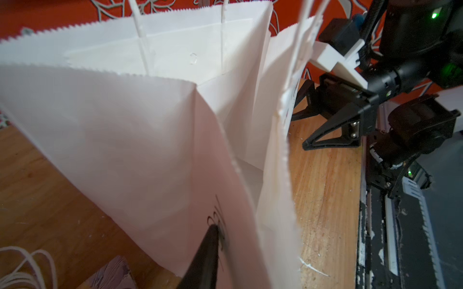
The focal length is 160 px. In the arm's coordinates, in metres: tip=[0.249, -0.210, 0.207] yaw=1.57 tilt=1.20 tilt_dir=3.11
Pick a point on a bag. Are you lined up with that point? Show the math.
Bag: at (134, 105)
Spot straight below the gripper: (223, 269)
Gap right in the picture: about -0.051 m
Gap up in the picture: about 0.035 m
Picture right, in the arm's axes = (cos(yaw), sin(yaw)) = (cos(1.57), sin(1.57)) = (0.001, 1.000)
Picture up, in the arm's axes = (-sin(yaw), cos(yaw)) = (-1.000, 0.001)
Move = gap right * picture right + gap up * picture up = -0.051 * (0.001, 1.000) + 0.035 * (-1.000, 0.001) = (-0.035, -0.051) m
New position = tip + move = (0.249, -0.210) + (-0.035, -0.051) = (0.214, -0.261) m
Length of the move = sqrt((-0.035)^2 + (-0.051)^2) = 0.062 m
Lined up (within 0.02 m)? 0.062 >= 0.02, so no
